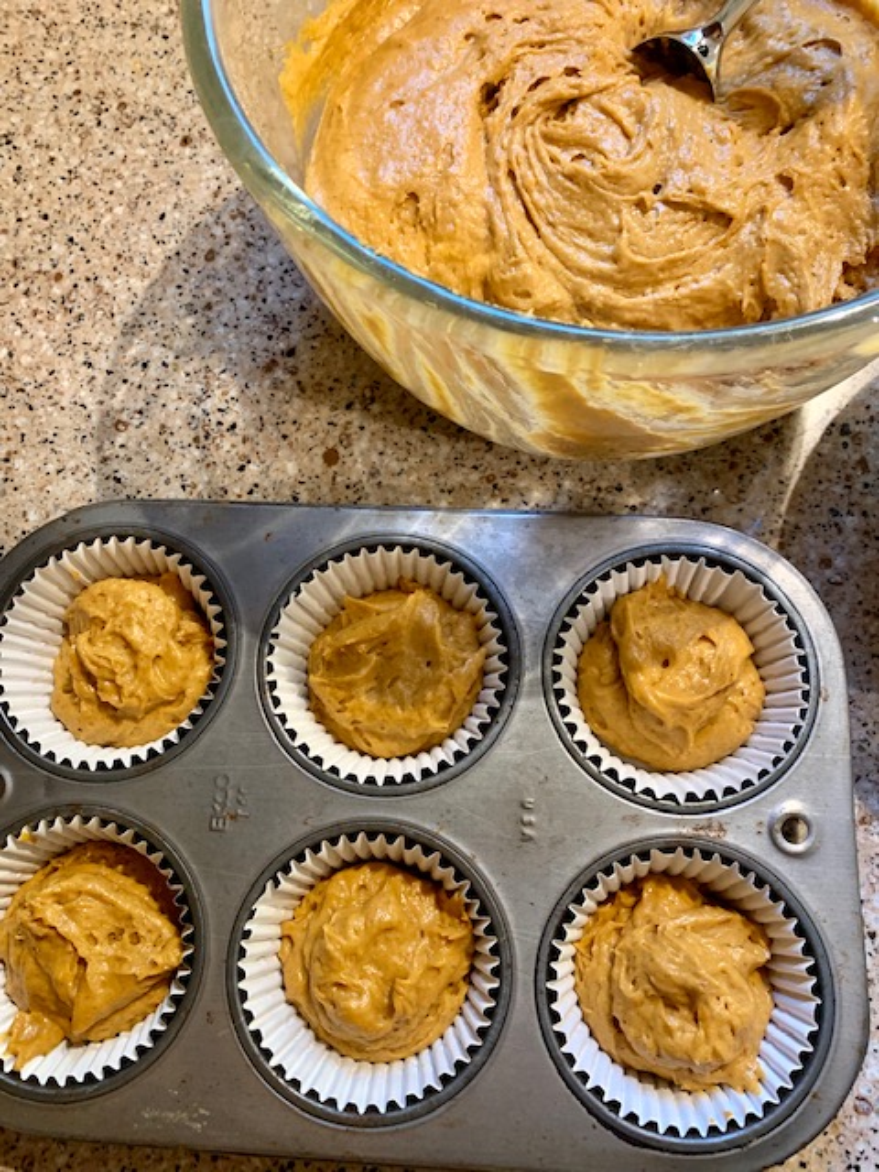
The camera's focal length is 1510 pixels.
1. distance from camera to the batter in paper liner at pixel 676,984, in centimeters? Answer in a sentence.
The z-distance from the camera to the batter in paper liner at pixel 676,984 is 34.7 centimeters.
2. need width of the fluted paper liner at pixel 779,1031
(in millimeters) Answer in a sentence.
Measured across, the fluted paper liner at pixel 779,1031 comes to 66 millimeters.
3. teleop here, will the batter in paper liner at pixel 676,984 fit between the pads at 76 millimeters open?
yes
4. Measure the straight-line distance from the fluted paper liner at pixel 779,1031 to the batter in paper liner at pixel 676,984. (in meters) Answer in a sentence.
The real-world distance between the fluted paper liner at pixel 779,1031 and the batter in paper liner at pixel 676,984 is approximately 0.029 meters.
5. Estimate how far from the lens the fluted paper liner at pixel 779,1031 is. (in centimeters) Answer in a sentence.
Measured from the camera, the fluted paper liner at pixel 779,1031 is 35.3 centimeters away.
